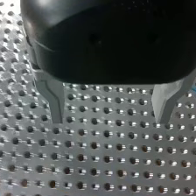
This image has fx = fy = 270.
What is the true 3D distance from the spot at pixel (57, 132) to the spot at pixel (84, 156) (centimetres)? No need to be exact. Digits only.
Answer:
4
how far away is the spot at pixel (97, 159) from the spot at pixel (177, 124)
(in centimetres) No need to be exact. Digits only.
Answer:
10
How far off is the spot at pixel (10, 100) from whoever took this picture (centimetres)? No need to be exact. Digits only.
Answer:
30
